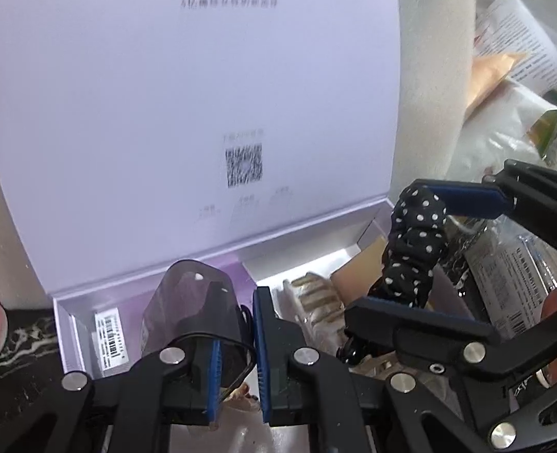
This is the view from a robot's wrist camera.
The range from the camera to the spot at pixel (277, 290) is 21.9 centimeters.
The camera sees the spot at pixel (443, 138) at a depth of 20.2 centimeters.
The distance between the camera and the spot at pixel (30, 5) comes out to 6.8 centimeters.
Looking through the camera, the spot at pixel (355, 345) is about 12.3 centimeters away.
